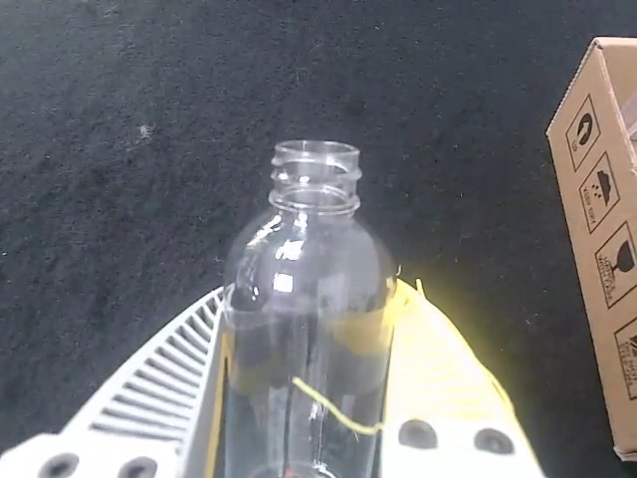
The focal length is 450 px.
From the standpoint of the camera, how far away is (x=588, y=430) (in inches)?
6.11

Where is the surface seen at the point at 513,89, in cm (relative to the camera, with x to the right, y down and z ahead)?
(11.6, -8.1, 25.6)

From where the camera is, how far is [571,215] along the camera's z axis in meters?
0.20

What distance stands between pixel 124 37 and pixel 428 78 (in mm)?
201

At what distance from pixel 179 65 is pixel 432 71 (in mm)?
155

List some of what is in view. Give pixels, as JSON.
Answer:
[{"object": "clear bottle", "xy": [310, 259]}]

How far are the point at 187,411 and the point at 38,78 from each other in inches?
10.94

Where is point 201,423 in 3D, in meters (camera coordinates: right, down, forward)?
(-0.021, 0.037, 0.089)

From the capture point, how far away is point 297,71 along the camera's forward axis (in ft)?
0.90

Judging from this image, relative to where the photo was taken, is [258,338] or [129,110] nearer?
[258,338]

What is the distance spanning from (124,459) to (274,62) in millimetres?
252

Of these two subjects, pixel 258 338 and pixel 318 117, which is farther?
pixel 318 117

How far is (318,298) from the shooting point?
10.8cm

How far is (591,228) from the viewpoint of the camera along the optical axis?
0.18 metres

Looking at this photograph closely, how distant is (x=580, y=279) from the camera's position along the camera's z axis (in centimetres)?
18.4

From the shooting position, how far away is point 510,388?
6.47 inches

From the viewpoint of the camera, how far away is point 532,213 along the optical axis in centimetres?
20.7

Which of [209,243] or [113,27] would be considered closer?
[209,243]
